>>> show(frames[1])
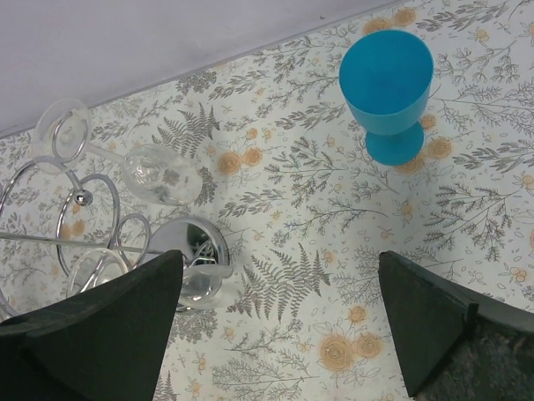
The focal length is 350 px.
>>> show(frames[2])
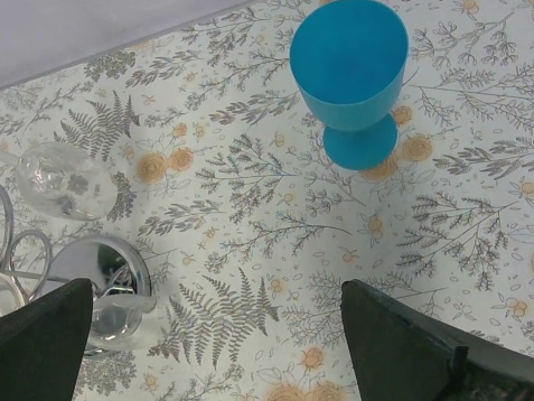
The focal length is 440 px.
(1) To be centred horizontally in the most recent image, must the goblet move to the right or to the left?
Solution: left
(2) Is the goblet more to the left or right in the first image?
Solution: right
